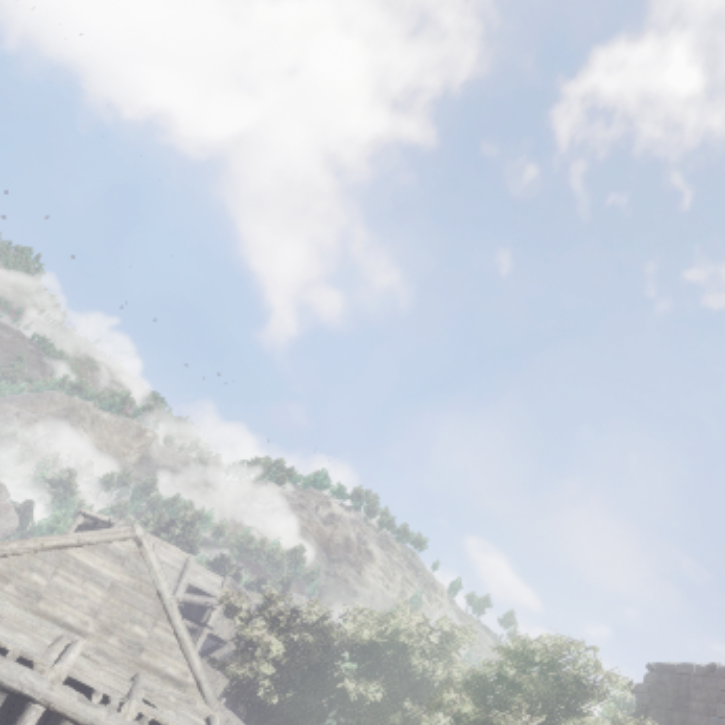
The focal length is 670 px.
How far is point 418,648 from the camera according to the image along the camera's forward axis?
99.6ft

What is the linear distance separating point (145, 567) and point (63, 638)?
257 centimetres

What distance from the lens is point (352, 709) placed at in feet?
96.6

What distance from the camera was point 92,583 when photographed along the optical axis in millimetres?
18744

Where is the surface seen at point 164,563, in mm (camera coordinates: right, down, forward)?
(-10963, 11360, 38453)

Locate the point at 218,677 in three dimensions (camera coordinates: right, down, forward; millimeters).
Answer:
(-4967, 11194, 24048)

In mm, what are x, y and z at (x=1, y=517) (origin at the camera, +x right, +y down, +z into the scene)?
(-33851, 14761, 65646)

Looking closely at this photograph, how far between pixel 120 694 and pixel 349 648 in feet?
45.7

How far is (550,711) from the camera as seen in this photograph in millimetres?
17629

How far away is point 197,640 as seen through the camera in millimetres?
37309

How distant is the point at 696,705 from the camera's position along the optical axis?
2214 cm

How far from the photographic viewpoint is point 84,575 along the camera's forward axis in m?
18.7

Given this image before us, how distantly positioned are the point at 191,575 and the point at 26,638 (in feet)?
75.2

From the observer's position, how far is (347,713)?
29.1m

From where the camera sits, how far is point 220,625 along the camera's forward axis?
40.1 metres
